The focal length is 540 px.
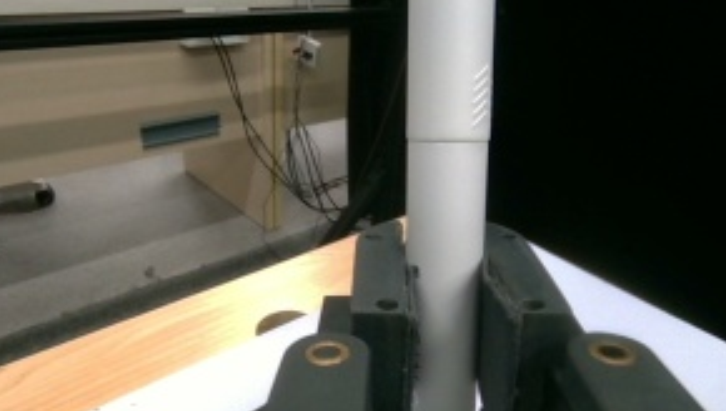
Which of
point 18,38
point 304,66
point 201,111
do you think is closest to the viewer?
point 18,38

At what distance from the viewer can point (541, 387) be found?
7.6 centimetres

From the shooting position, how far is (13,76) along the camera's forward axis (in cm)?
112.2

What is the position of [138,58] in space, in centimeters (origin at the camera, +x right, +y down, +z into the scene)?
(-51.8, -33.8, 128.5)

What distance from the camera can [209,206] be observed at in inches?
73.42

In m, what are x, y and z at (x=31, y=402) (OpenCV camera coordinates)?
(-0.212, 0.126, 0.343)

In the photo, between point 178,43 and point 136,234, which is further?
point 136,234

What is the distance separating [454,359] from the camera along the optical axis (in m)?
0.091

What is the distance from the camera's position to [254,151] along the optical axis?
1.621m

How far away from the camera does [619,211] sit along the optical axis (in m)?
0.950

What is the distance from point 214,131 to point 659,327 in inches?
50.53

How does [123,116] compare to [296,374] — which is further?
[123,116]

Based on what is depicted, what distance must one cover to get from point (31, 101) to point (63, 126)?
0.084 m

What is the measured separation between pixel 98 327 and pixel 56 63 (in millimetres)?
601

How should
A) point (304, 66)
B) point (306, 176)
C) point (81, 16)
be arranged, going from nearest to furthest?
1. point (81, 16)
2. point (304, 66)
3. point (306, 176)

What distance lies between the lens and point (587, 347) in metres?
0.070

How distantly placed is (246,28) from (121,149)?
0.499 meters

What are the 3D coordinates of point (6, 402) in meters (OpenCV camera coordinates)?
(-0.227, 0.125, 0.341)

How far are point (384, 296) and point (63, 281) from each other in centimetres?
158.2

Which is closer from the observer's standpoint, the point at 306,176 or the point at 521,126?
the point at 521,126

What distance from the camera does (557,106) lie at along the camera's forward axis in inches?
39.68

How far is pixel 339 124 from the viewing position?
1.886m

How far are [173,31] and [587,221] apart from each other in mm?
826
